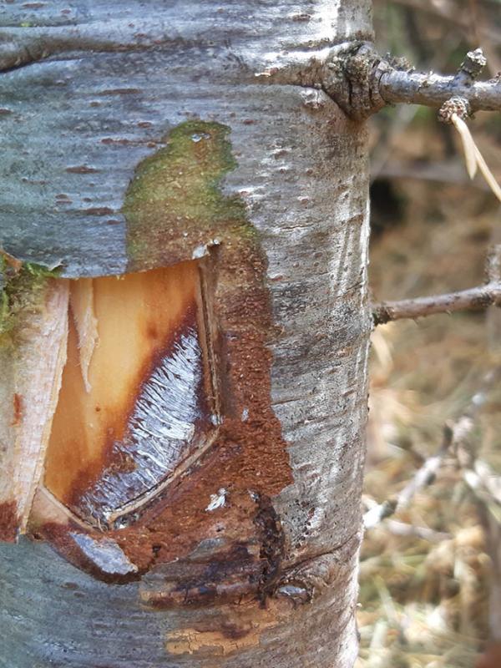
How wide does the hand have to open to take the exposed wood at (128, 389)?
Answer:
41 millimeters
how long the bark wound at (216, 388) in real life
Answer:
132 millimeters
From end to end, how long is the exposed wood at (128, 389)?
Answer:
71 millimeters
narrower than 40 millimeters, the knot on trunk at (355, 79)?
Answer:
yes
